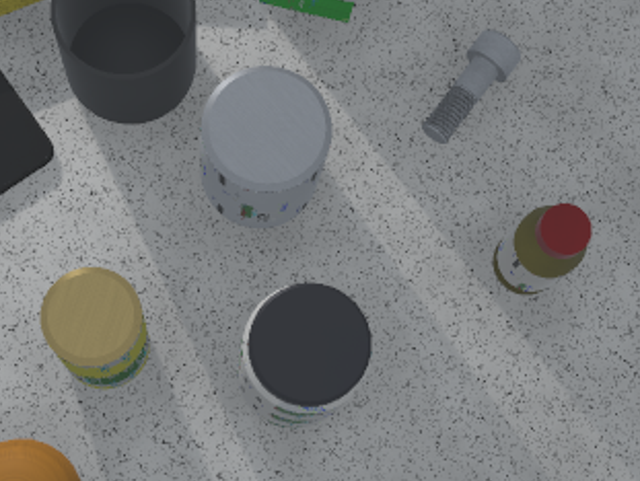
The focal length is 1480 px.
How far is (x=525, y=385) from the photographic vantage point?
926mm

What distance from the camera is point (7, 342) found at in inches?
35.65

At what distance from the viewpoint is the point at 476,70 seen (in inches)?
36.91

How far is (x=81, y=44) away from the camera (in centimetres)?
94.1

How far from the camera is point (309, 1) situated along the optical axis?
3.078 ft

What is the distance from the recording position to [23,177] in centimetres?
92.0
